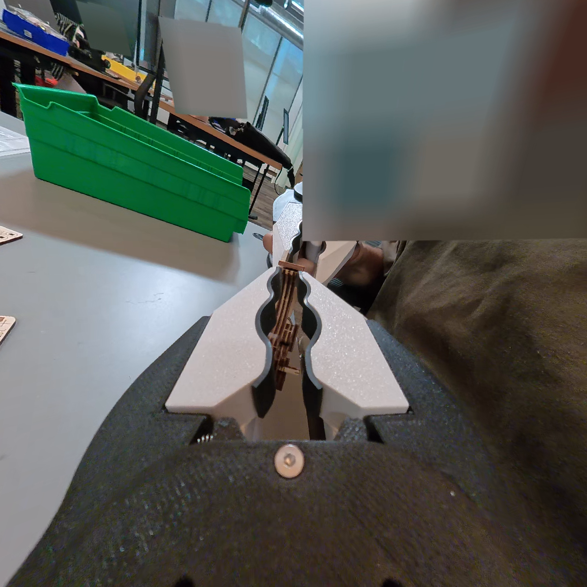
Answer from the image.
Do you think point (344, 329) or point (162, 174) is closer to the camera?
Point (344, 329).
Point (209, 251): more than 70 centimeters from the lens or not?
No.
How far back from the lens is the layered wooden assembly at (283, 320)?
About 15 centimeters.
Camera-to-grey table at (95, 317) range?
About 20 centimeters.
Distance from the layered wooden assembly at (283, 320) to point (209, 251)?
About 28 centimeters.
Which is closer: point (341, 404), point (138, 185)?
Point (341, 404).
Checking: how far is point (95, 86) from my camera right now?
About 253 centimeters.
